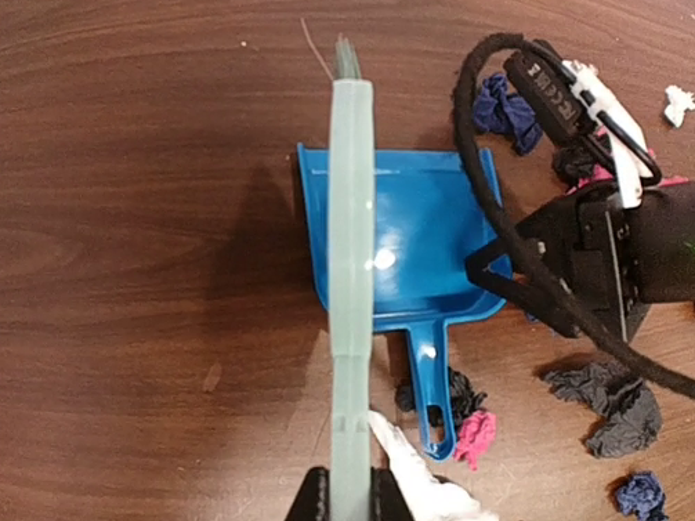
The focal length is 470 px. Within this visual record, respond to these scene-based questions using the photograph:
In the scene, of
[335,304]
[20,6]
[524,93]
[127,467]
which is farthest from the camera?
[20,6]

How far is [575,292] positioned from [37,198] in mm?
307

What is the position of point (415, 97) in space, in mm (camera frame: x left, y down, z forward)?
(-46, -110, 299)

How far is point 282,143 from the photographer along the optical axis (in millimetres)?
277

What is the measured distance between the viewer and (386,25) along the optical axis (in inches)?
12.09

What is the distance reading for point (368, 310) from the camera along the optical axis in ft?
0.328

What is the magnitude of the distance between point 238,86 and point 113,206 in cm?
10.9

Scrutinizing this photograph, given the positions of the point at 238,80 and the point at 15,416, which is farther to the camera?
the point at 238,80

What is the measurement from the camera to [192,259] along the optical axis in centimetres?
25.6

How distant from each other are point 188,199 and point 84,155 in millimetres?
78

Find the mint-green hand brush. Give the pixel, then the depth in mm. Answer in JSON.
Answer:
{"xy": [348, 249], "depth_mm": 99}

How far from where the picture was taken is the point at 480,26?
0.322 m

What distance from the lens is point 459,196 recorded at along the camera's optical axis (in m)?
0.288

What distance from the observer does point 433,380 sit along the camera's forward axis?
0.250 m

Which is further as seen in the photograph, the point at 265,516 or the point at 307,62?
the point at 307,62

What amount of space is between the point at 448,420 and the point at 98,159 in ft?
0.846

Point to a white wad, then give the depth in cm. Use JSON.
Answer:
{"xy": [433, 495], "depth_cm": 24.5}

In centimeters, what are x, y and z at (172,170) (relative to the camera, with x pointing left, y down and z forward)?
(10.6, -5.4, 26.3)

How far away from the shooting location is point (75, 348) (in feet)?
0.771

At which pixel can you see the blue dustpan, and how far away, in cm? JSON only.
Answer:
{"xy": [423, 234], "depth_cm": 28.0}
